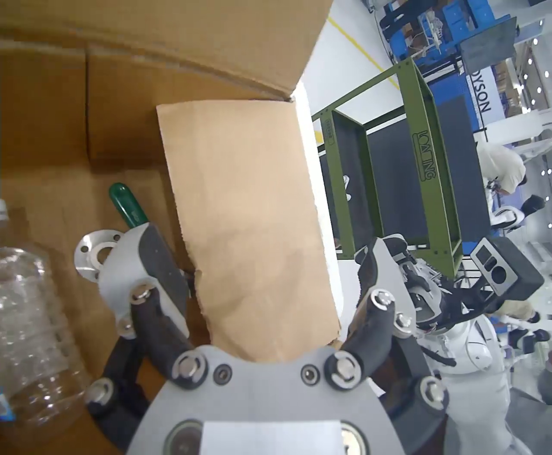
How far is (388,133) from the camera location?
1.216m

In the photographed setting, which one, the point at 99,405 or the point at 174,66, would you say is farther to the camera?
the point at 174,66

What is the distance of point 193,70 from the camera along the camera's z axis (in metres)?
0.126

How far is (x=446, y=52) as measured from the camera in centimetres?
346.3

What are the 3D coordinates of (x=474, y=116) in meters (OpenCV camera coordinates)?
(4.161, -2.293, 3.803)

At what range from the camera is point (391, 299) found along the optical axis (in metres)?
0.082

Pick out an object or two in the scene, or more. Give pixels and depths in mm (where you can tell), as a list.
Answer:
- clear plastic bottle (29, 324)
- green handle (127, 210): 217 mm

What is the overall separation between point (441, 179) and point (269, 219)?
1031mm

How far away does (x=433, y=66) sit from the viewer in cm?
376.2

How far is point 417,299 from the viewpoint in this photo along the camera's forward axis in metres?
0.252

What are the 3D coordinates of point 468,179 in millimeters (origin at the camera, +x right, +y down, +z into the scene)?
(1005, -251, 975)

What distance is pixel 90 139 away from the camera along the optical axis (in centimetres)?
16.2

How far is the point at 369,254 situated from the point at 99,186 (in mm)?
267

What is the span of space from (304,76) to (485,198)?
153.6 cm

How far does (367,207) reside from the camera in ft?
3.558

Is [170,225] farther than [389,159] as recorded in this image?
No

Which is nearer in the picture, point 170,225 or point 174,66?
point 174,66

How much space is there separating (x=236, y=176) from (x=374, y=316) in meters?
0.134
